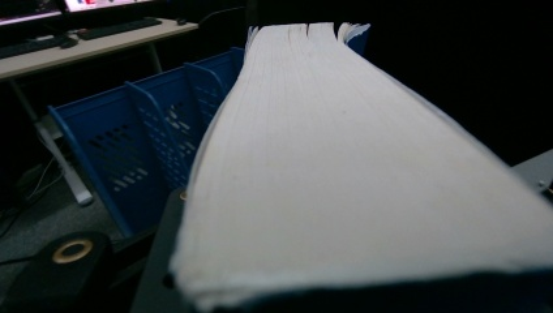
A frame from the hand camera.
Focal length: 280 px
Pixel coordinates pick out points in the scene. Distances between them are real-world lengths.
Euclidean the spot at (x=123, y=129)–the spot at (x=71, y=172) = 162.5 cm
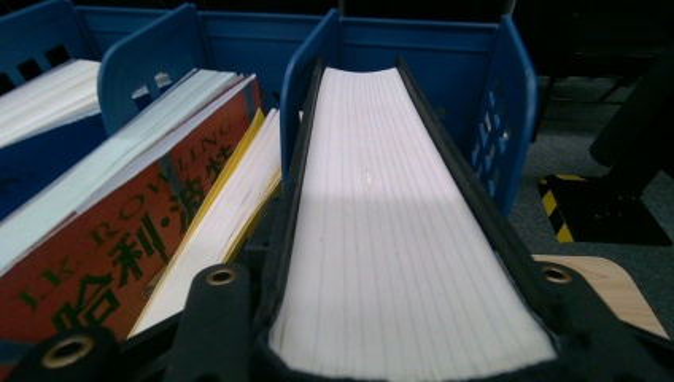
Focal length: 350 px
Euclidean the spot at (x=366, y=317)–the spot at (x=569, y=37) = 181.0 cm
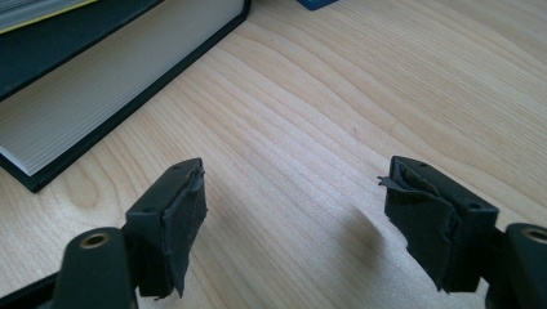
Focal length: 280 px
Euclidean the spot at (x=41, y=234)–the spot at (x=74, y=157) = 3.2 cm
